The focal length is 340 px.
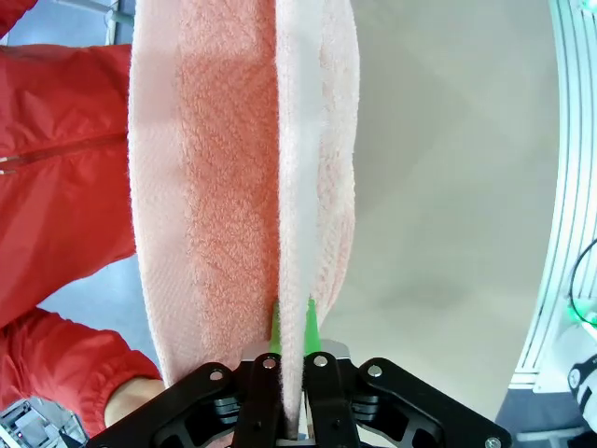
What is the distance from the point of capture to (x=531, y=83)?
365 mm

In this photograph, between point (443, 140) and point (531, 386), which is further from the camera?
point (531, 386)

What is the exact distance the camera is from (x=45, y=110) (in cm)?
30.4

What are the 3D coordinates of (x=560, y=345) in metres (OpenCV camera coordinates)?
(0.565, 0.251, 0.540)

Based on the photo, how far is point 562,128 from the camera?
1.545 ft

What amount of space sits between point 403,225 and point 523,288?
220 mm

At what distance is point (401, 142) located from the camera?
44.6 cm

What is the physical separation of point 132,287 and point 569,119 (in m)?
2.152

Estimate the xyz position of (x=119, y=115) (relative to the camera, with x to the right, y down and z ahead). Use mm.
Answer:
(-247, -158, 406)

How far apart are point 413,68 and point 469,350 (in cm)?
44.3

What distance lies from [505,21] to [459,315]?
45.1cm

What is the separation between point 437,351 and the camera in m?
0.499

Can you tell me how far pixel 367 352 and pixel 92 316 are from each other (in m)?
2.319

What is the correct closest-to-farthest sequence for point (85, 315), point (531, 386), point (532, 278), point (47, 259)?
point (47, 259), point (532, 278), point (531, 386), point (85, 315)

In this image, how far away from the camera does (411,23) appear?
398mm

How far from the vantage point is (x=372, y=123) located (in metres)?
0.451

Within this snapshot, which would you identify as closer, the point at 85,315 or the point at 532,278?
the point at 532,278

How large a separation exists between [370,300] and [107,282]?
6.563ft

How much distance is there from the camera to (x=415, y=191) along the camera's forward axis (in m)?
0.456

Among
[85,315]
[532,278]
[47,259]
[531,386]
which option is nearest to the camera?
[47,259]

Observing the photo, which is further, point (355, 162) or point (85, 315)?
point (85, 315)

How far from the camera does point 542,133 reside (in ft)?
1.235

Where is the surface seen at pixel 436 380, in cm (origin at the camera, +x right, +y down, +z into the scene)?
(23.9, 26.1, 51.1)
